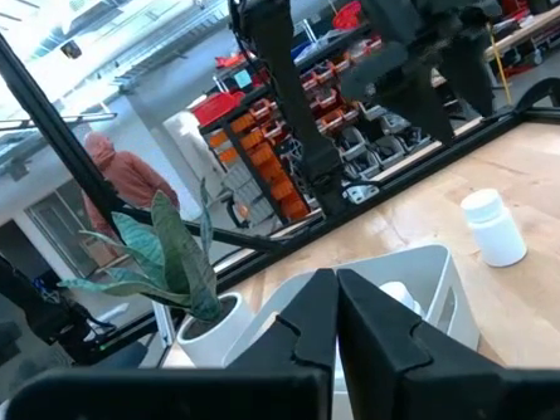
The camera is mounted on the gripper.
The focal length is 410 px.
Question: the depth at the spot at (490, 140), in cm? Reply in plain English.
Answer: The spot at (490, 140) sits 71.7 cm from the camera.

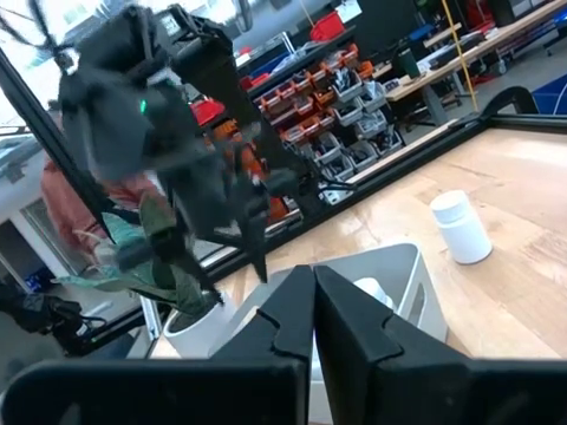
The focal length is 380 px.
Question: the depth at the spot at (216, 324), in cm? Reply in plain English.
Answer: The spot at (216, 324) sits 46.5 cm from the camera.

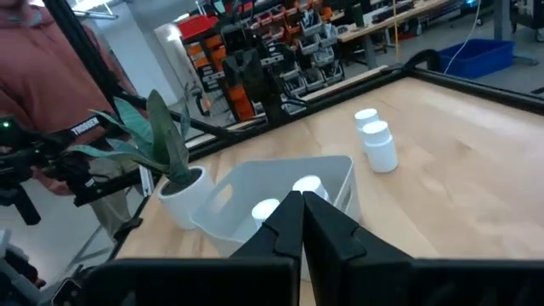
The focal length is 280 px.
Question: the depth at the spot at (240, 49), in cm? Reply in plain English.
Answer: The spot at (240, 49) sits 56.8 cm from the camera.

